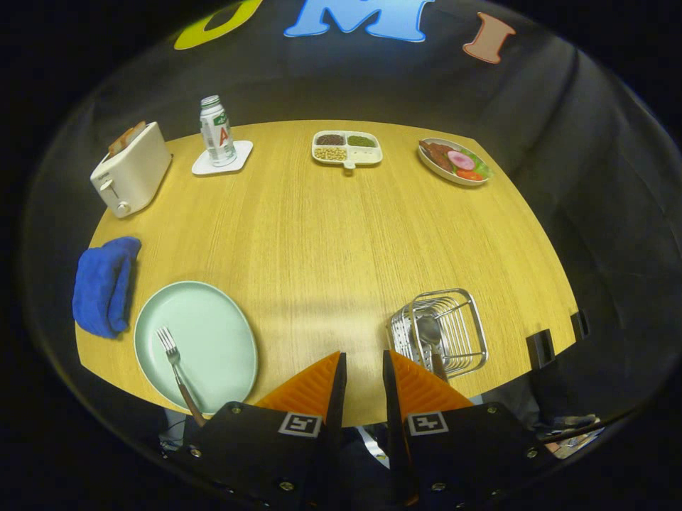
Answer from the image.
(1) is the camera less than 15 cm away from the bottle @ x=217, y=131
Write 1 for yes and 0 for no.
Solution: 0
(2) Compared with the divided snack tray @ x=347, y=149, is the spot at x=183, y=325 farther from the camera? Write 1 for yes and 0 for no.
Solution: 0
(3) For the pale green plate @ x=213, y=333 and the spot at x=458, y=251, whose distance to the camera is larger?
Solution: the spot at x=458, y=251
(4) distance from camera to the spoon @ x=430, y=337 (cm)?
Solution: 24.9 cm
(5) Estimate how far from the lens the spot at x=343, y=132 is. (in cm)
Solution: 51.7 cm
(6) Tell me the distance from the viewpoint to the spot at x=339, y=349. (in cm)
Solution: 26.0 cm
